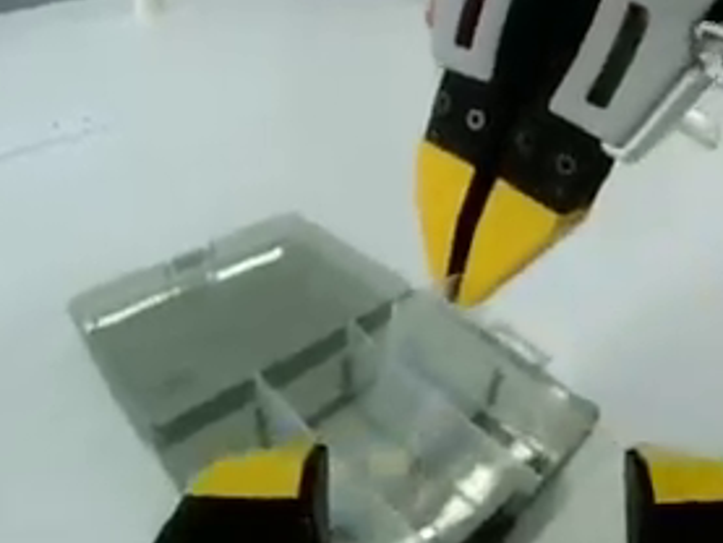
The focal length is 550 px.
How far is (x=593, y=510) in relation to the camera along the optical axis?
9.50 inches

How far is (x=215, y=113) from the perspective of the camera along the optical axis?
535 mm

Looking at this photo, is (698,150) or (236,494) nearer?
(236,494)

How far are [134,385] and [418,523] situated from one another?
146mm

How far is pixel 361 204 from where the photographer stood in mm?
435

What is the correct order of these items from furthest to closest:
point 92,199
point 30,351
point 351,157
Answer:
1. point 351,157
2. point 92,199
3. point 30,351

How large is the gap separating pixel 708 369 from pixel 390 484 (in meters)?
0.232

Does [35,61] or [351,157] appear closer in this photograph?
[351,157]

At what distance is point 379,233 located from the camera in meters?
0.409

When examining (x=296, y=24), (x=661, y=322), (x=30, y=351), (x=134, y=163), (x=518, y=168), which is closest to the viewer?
(x=518, y=168)

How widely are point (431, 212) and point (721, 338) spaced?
1.019 ft

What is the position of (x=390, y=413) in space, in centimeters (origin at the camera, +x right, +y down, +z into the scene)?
(1.2, 7.0, 26.5)

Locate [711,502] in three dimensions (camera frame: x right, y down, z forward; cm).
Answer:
(5.9, 4.3, 7.7)

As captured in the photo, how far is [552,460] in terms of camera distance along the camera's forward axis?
219mm

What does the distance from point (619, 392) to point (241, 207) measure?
0.971 ft

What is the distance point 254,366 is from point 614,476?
0.635 ft

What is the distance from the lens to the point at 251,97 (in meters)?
0.576

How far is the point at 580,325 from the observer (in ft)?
1.143

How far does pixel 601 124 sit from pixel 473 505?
191mm

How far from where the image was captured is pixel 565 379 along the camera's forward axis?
310 millimetres

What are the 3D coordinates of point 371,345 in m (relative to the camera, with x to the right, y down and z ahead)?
(0.004, 0.034, 0.254)

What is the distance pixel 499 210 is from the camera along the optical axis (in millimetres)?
142

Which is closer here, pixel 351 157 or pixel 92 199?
pixel 92 199
